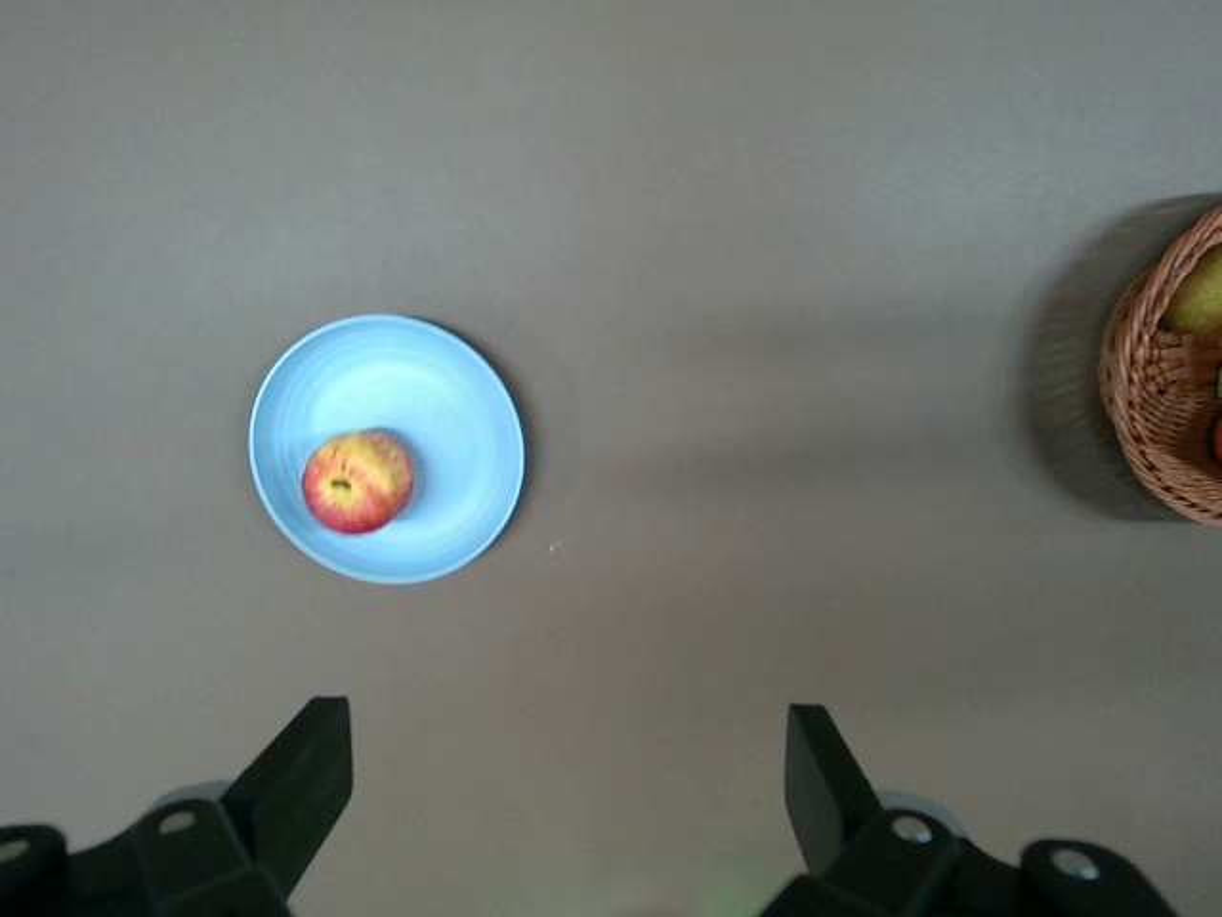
> What's the depth of the apple in this frame? Roughly is fine. Write numbers in words.
Four hundred ninety-eight millimetres
> Width across the apple, please. Roughly is fine. Write numbers in words.
Seventy-five millimetres
> Give me the depth of the plate. Roughly is fine. Write numbers in words.
Five hundred forty-nine millimetres
> How distant is the apple @ (x=358, y=478) from the plate @ (x=430, y=394)? Roughly is fine. Write numbers in words.
Eighty-seven millimetres
